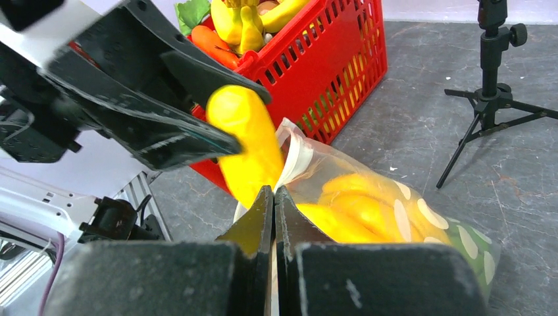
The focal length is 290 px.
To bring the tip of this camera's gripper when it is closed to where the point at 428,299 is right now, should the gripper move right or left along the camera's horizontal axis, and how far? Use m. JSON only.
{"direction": "right", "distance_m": 0.018}

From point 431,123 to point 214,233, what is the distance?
41.5 centimetres

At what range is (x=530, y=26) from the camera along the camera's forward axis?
0.47 m

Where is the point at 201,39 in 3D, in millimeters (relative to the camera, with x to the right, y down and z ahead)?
(-138, -216, 511)

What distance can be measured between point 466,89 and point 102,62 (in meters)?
0.50

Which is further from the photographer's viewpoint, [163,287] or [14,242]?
[14,242]

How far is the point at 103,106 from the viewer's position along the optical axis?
180mm

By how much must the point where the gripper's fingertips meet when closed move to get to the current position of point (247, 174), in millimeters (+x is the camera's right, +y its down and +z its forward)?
(-19, -6, 47)

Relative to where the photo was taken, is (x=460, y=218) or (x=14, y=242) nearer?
(x=460, y=218)

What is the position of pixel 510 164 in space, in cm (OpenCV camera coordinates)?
(29.1, 0.7, 35.1)

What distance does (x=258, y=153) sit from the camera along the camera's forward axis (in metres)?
0.19

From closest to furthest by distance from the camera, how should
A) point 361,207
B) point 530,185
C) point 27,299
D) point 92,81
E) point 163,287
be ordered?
point 163,287
point 92,81
point 361,207
point 530,185
point 27,299

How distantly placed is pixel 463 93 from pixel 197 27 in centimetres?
46.3

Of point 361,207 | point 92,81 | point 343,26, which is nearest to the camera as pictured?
point 92,81

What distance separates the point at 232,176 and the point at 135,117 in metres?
0.08

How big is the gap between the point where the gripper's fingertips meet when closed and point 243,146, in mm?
50

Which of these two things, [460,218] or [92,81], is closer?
[92,81]

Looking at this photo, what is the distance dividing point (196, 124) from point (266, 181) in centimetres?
6.1

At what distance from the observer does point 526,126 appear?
0.37 m

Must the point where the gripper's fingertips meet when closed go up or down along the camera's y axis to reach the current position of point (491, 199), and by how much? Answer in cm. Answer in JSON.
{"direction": "down", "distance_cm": 3.2}

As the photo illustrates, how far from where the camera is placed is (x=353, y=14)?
1.385 feet

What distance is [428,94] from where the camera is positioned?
483 millimetres

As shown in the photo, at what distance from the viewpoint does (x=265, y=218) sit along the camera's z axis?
0.10 metres

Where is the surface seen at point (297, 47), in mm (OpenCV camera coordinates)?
(27, -147, 375)

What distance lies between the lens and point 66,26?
18.7 centimetres

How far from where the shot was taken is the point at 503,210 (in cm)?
32.4

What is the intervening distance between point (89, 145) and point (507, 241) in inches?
33.06
